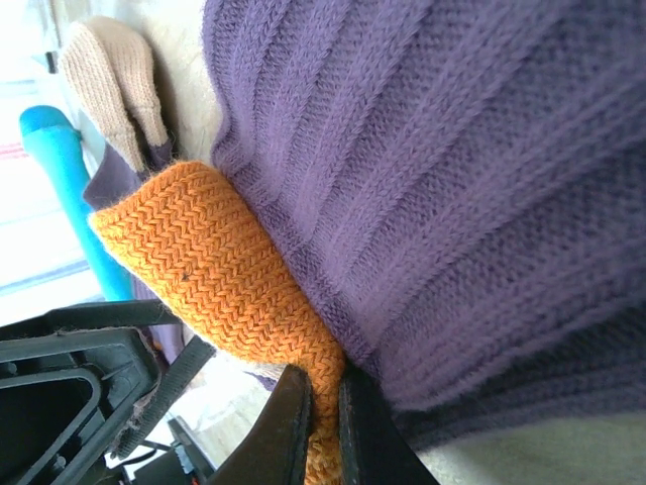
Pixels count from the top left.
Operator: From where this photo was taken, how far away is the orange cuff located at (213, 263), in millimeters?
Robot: roughly 89 millimeters
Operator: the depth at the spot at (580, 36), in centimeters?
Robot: roughly 4 centimeters
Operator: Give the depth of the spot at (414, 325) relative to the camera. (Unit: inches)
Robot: roughly 3 inches
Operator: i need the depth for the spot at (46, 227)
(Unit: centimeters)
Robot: roughly 68 centimeters
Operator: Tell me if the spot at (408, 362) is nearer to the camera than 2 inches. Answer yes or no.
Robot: no
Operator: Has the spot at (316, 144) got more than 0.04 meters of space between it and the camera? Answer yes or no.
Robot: yes
